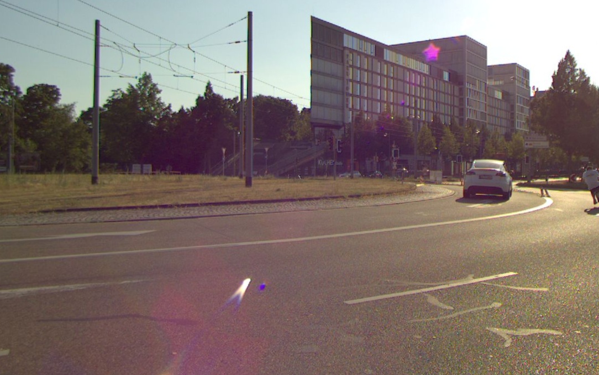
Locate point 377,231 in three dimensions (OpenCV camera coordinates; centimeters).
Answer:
(160, 85, 1095)

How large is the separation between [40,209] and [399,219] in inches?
341

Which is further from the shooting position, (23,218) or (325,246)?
(23,218)

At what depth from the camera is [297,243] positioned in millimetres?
9483

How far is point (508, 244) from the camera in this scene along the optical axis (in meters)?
9.10

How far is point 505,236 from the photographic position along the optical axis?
398 inches

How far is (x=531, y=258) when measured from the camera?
26.1 ft

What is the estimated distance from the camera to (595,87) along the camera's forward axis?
5871cm

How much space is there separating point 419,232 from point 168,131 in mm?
65409

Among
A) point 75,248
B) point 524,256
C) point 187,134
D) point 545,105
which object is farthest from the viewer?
point 187,134

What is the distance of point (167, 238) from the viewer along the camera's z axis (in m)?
9.85

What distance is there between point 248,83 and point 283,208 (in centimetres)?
1434

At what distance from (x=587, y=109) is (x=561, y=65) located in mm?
6371

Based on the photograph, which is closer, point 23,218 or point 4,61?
point 23,218

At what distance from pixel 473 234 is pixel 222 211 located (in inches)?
256

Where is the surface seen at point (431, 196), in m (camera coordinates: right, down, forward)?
(5.12, 0.35, 20.67)

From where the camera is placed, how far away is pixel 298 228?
36.3 feet

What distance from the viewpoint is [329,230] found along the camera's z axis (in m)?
10.7

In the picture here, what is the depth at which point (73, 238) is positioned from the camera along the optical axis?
10055mm

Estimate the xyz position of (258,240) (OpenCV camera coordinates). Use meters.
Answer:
(-0.68, 0.88, 9.64)

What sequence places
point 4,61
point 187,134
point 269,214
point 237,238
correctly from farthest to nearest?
point 4,61 > point 187,134 > point 269,214 > point 237,238

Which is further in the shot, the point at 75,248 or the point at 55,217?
the point at 55,217

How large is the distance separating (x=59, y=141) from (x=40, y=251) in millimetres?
67719
